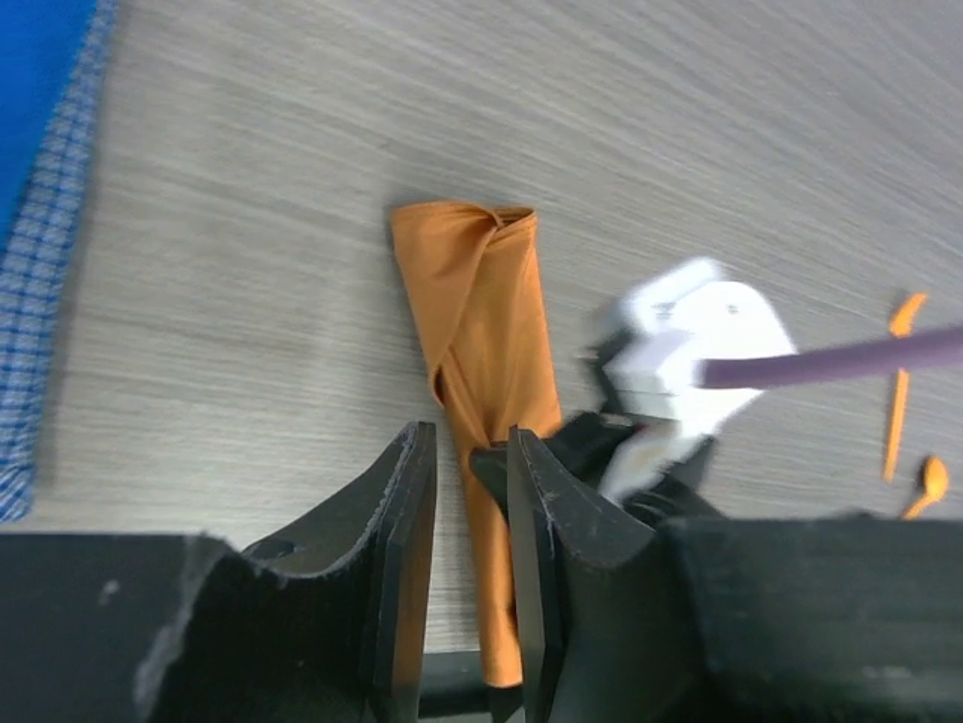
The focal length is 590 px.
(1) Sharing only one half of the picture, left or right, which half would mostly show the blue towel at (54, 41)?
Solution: left
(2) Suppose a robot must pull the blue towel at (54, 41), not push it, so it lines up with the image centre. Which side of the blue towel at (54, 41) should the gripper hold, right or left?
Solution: right
